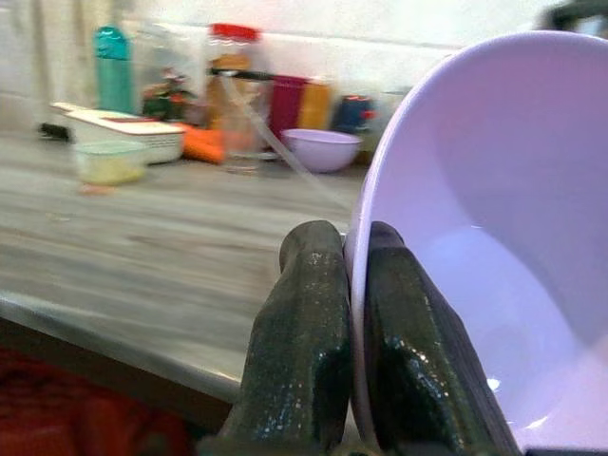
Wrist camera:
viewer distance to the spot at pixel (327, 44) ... 828 millimeters
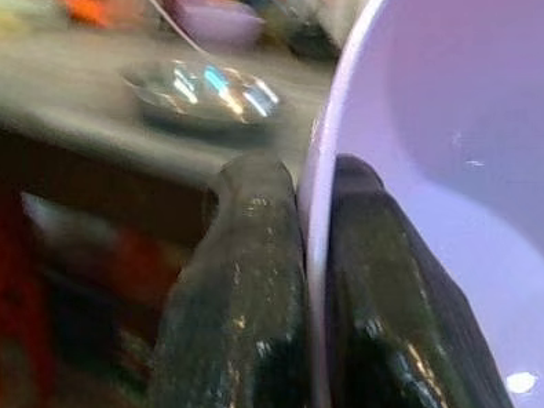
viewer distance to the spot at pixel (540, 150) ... 132 millimeters
